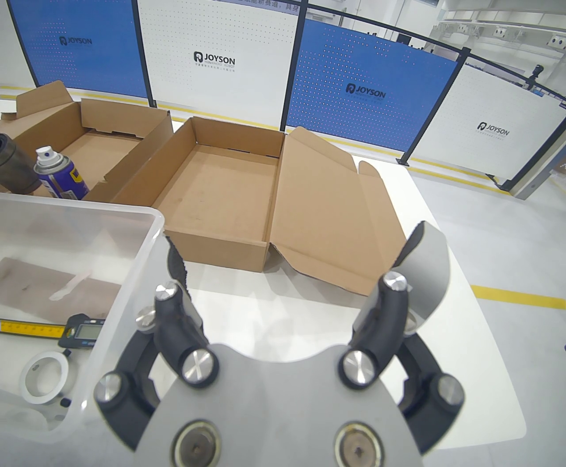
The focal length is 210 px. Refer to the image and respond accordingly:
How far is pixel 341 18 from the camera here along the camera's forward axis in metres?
1.719

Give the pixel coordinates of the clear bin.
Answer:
(133, 247)

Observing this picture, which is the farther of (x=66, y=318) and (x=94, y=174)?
(x=94, y=174)

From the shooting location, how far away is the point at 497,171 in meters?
2.354

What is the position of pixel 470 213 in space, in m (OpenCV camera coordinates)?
(1.763, -0.099, 1.901)

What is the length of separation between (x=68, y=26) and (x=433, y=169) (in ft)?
13.469

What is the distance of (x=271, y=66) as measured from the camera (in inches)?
77.20

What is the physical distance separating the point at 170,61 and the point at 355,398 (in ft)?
9.135

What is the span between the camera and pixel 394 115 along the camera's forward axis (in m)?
2.126

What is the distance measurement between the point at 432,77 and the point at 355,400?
2632mm

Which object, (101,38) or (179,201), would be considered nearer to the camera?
(179,201)

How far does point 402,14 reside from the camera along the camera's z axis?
6.568 feet

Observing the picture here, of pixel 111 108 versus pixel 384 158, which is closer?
pixel 111 108

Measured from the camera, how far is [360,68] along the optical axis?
1883 mm

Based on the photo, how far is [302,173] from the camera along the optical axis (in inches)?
15.61

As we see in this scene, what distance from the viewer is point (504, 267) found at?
149.7cm

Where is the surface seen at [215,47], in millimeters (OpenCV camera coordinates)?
(-617, -1639, 1885)
